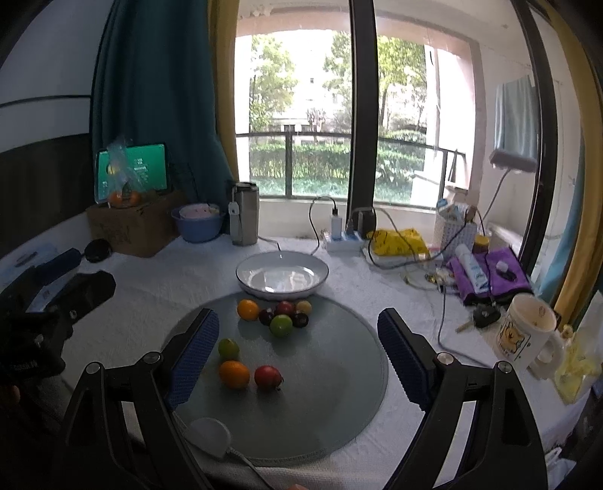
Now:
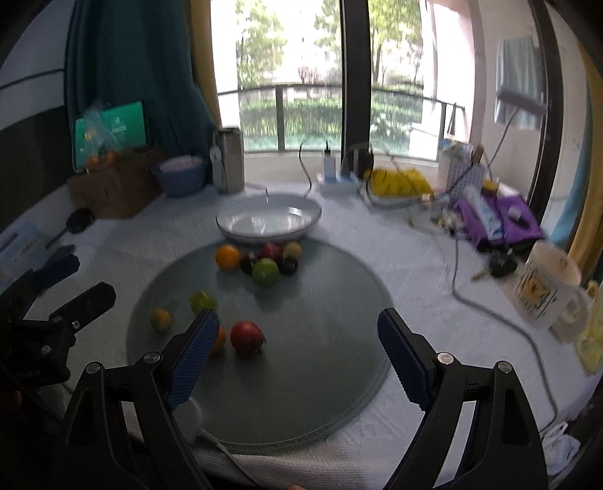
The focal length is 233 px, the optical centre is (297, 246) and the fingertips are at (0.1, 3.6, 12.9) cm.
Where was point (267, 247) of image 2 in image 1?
[283, 304]
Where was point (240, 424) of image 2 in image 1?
[262, 444]
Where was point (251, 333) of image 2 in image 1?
[272, 374]
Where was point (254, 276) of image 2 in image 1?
[271, 328]
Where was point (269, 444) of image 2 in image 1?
[285, 459]
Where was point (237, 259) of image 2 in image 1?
[256, 312]
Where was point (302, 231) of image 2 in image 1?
[311, 290]
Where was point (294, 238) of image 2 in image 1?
[305, 296]
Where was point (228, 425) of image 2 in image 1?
[252, 444]
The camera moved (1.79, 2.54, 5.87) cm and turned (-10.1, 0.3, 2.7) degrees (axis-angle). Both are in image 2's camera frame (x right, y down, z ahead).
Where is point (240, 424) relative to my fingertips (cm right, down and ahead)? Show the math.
In image 1: (262, 444)
Lens distortion: too large to triangulate
Depth ≈ 14.1 cm
Right of the camera ≈ -4.6 cm
Down from the camera ≈ 14.2 cm
From the fingertips = (right, down, depth) - fingertips = (-4.6, 14.2, 14.1) - (0.1, 3.6, 12.9) = (-4.7, 10.6, 1.2) cm
Is that point where the fingertips would close? no
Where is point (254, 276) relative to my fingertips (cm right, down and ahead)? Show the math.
In image 1: (271, 328)
Lens distortion: small
Without the rotation = (271, 328) rotated by (10.1, -0.3, -2.7) degrees = (274, 285)
Shift in x = 274 - 254 = 20 px
Pixels from centre = 274 - 297 = -23 px
Depth = (focal length · move right - pixels from centre · move ahead) / shift = (233 · 1.79 - (-23) · 5.87) / 20 = (417.07 - (-135.01)) / 20 = 552.08 / 20 = 27.6 cm
Right of the camera ≈ -5.2 cm
Down from the camera ≈ 3.7 cm
From the fingertips = (right, down, depth) - fingertips = (-5.2, 3.7, 27.6) - (0.1, 3.6, 12.9) = (-5.3, 0.1, 14.7) cm
Is that point where the fingertips would close? no
